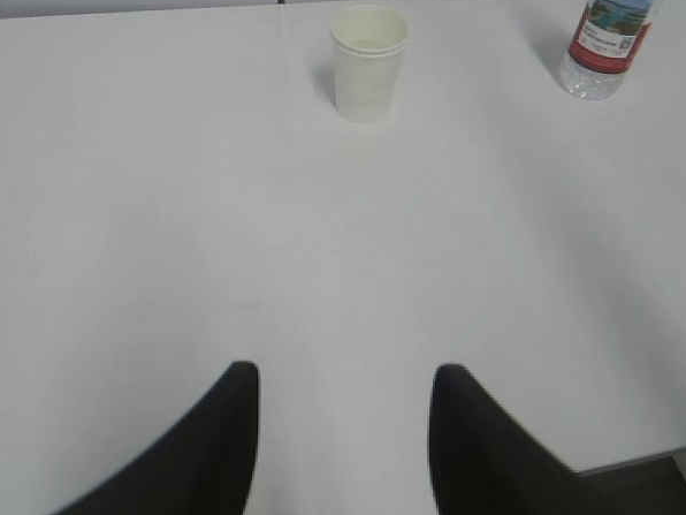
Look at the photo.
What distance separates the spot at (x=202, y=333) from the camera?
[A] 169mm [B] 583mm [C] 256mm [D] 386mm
D
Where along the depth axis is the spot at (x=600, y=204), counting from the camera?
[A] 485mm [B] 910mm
A
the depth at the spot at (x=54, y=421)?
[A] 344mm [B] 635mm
A
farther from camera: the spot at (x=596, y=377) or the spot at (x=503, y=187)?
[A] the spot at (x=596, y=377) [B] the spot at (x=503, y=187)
B
